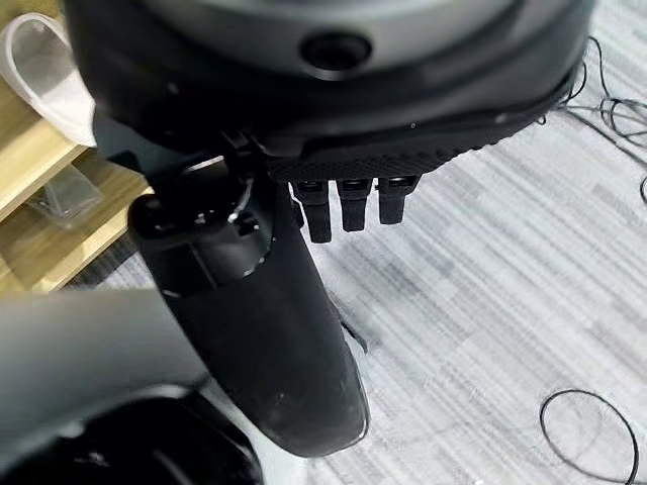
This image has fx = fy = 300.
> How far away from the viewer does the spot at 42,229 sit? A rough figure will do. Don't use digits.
fifty-six centimetres
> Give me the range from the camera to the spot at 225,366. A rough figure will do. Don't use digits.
seven centimetres
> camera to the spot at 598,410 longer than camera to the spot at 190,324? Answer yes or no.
yes
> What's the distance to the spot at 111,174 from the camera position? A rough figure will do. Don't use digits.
fifty-nine centimetres
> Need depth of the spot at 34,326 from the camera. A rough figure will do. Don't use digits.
nine centimetres
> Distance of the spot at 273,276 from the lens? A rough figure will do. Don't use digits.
six centimetres
